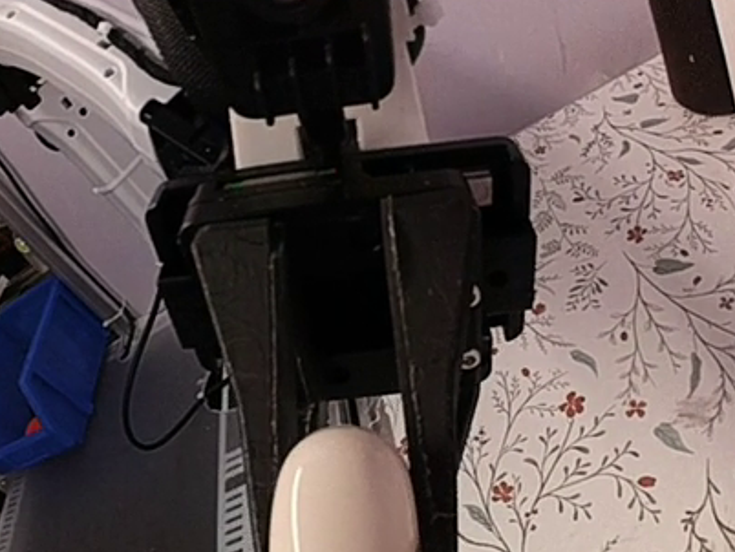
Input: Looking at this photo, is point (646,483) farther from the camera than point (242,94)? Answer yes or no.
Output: yes
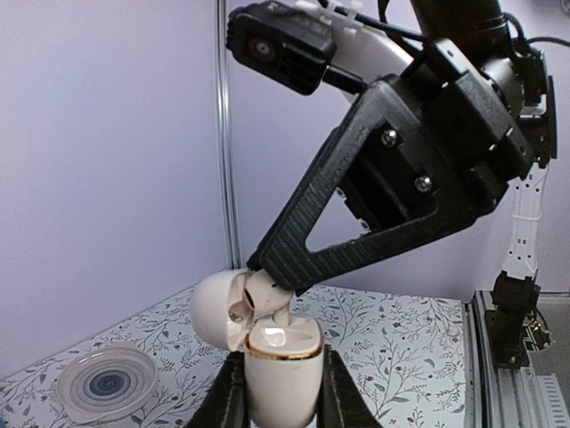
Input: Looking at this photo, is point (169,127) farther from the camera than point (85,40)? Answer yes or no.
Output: yes
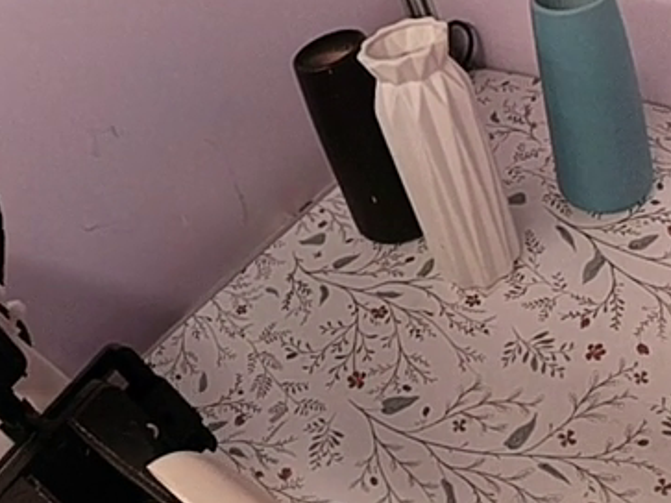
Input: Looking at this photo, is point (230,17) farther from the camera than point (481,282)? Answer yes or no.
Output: yes
